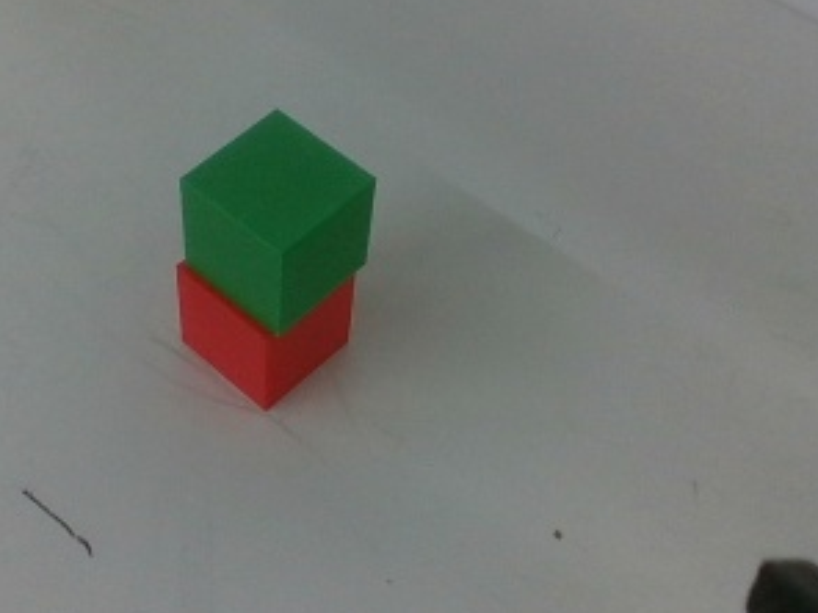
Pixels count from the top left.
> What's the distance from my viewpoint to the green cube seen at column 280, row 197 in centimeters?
43.5 cm
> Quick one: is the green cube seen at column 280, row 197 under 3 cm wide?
nope
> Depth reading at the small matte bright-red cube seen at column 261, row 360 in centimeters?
48.4 cm
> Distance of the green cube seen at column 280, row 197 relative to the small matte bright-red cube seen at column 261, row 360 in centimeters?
7.7 cm
